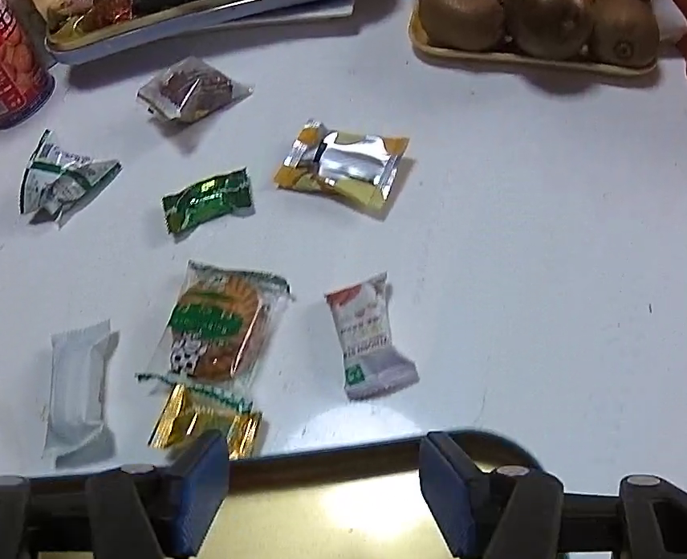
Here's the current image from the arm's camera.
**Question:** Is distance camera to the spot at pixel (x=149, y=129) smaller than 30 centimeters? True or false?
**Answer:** false

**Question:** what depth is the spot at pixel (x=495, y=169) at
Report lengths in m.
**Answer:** 0.365

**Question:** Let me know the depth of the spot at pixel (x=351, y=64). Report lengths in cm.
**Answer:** 43.9

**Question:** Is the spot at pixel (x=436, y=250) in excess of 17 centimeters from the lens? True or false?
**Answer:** true

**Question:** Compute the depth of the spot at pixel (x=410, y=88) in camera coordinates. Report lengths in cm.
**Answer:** 41.6

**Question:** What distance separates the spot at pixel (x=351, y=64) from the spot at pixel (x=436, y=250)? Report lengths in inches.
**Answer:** 7.2

